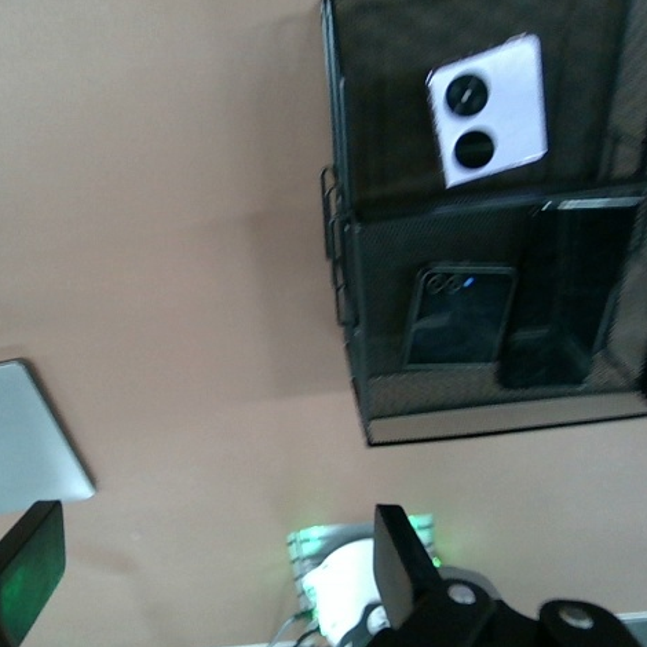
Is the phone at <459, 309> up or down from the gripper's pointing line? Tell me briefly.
It's up in the gripper's frame.
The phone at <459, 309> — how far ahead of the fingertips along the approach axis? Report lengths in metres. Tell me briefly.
Around 0.240 metres forward.
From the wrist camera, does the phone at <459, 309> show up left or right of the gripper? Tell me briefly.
The phone at <459, 309>? right.
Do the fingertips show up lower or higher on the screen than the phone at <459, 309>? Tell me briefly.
In the camera image, the fingertips appear lower than the phone at <459, 309>.
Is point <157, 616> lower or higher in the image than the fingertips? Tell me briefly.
Point <157, 616> is lower in the image.
